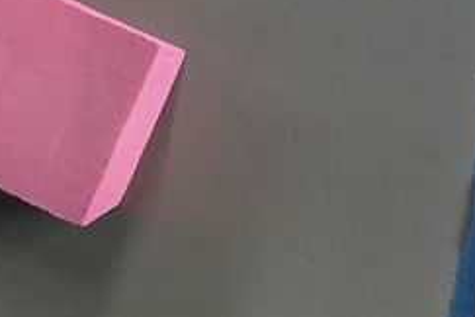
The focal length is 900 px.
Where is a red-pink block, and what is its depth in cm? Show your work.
Location: (47, 100)
Endpoints: (5, 190), (87, 8)
Size in pixels = √((87 − 5)² + (190 − 8)²) = 200 px
Actual size ≈ 6.1 cm
Depth = focal length × actual size / size in pixels = 900 × 6.1 / 200 = 27.4 cm
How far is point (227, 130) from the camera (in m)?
0.333
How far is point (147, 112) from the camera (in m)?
0.304
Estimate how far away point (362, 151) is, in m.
0.330
